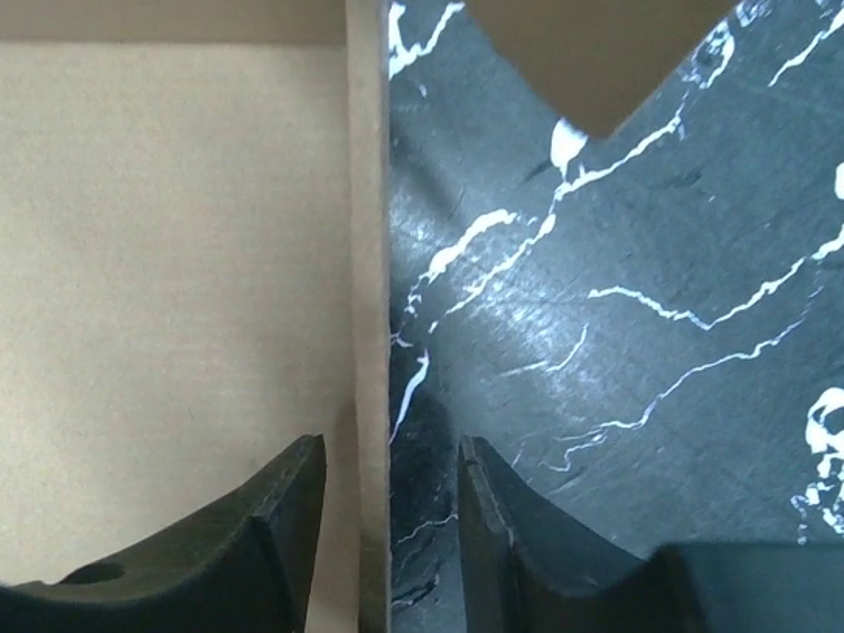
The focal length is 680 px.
How far should I advance the hand so its fingertips are level with the cardboard at pixel 597,44?
1. 53 millimetres 2. 204 millimetres 3. 83 millimetres 4. 130 millimetres
Answer: 3
The cardboard at pixel 597,44, left of the hand or right of it?
1. left 2. right
Answer: 2
